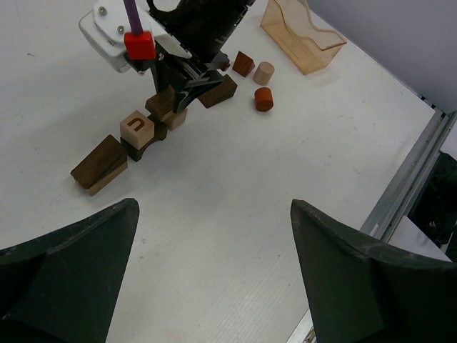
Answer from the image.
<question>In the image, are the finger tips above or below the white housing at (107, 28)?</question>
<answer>below</answer>
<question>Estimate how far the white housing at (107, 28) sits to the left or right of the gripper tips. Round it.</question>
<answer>left: 0.08 metres</answer>
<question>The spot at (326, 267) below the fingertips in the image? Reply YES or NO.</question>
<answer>YES</answer>
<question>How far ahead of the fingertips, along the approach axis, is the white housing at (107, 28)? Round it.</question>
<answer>roughly 0.13 metres</answer>
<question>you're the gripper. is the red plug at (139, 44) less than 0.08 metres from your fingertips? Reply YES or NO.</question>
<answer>NO</answer>
